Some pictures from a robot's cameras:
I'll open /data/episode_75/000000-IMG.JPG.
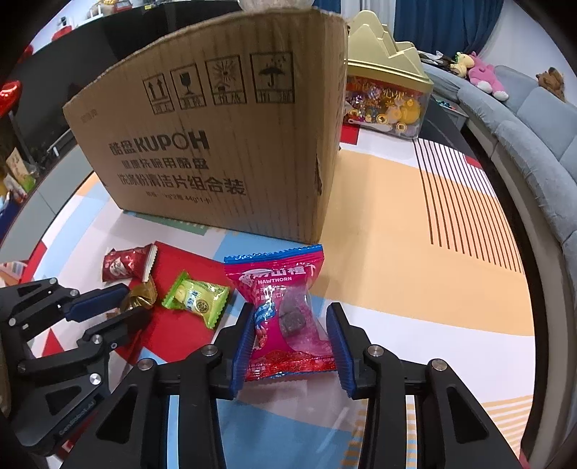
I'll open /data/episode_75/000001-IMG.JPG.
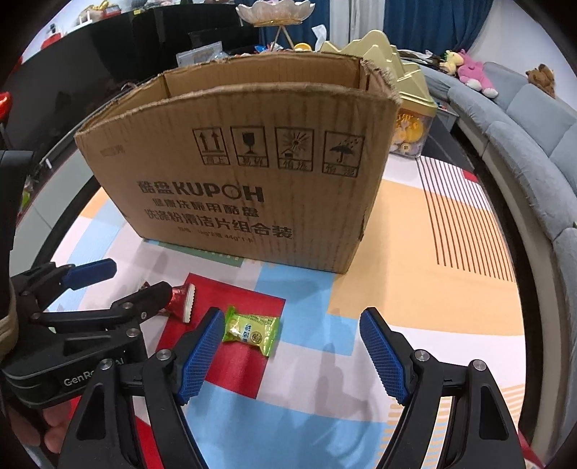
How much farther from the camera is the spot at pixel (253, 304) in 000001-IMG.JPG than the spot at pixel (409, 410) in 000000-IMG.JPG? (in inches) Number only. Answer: 3.2
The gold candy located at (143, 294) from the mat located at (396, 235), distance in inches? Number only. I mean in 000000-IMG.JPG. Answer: 8.0
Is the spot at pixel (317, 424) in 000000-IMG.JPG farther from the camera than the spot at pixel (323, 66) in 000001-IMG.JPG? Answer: no
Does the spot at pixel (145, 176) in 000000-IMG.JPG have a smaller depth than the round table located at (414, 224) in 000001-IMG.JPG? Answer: yes
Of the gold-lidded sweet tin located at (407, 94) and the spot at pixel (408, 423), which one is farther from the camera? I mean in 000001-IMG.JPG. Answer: gold-lidded sweet tin located at (407, 94)
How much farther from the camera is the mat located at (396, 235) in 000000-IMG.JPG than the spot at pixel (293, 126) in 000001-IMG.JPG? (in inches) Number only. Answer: 3.5
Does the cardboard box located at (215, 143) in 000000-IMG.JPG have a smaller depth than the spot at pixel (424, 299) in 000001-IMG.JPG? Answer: yes
